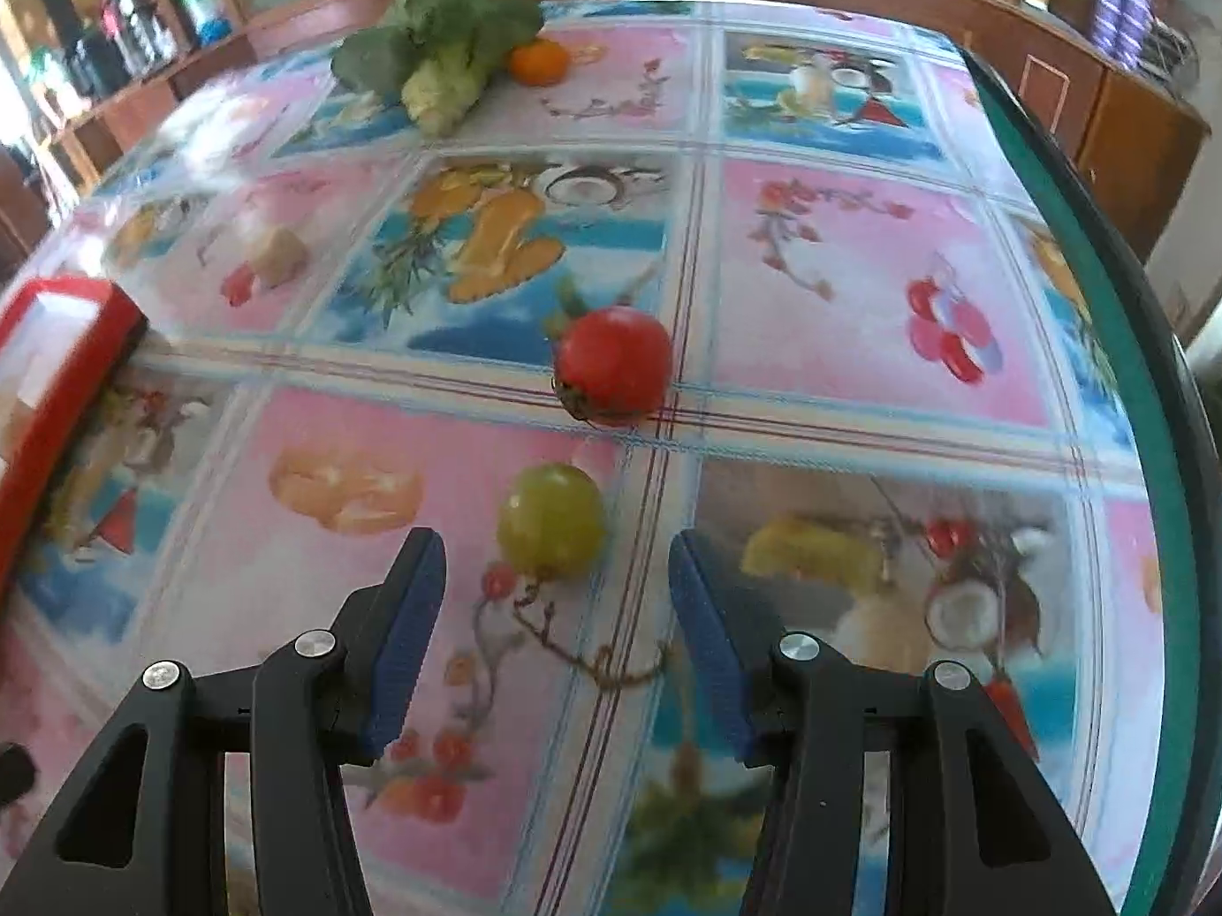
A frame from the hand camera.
With y measured upward from the image's bottom edge, is the y of the green fruit at (553, 533) less than the y of the red fruit at (613, 365)?
Yes
If the robot must leave behind whichever item appears nearer the top of the photo, which of the red fruit at (613, 365) or the green fruit at (553, 533) does it take?
The green fruit
